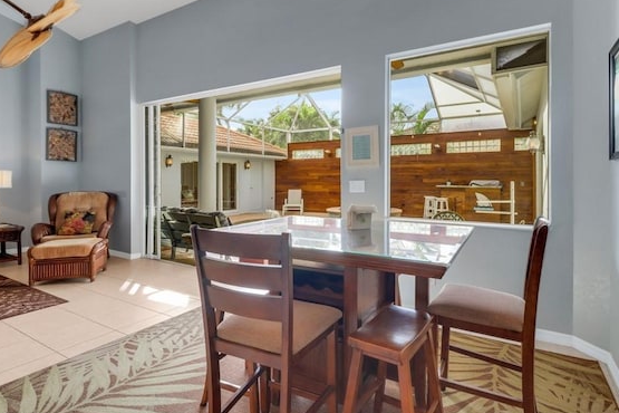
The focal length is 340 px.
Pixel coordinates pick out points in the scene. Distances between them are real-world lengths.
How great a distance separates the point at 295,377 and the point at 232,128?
989 centimetres

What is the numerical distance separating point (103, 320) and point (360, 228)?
2.52 meters

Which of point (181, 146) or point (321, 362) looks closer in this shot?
point (321, 362)

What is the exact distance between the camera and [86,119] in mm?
5783

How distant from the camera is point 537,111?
3.29 meters

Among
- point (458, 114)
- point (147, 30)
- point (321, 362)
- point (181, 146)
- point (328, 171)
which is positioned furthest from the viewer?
point (328, 171)

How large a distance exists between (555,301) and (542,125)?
4.95 ft

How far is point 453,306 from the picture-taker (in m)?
1.67

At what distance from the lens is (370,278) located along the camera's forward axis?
5.79ft

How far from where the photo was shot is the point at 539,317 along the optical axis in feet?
8.57

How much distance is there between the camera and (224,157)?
11.4m

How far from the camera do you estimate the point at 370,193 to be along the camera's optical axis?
332 centimetres

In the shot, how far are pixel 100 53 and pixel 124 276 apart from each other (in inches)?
146

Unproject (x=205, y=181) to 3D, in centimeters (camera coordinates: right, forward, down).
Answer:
(-223, 737, -55)

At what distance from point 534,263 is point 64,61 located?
6.98 metres

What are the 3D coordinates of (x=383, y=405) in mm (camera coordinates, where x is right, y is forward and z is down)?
(394, 1852, 1060)

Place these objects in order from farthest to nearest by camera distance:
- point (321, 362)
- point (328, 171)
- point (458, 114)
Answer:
point (328, 171), point (458, 114), point (321, 362)

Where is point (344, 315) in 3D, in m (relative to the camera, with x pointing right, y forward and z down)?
(0.16, 1.56, 0.49)

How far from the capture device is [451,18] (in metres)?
2.81

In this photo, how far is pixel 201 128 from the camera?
7231 millimetres

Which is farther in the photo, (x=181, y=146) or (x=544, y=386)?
(x=181, y=146)

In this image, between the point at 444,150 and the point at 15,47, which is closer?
the point at 15,47

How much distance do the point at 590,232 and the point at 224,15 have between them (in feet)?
14.7
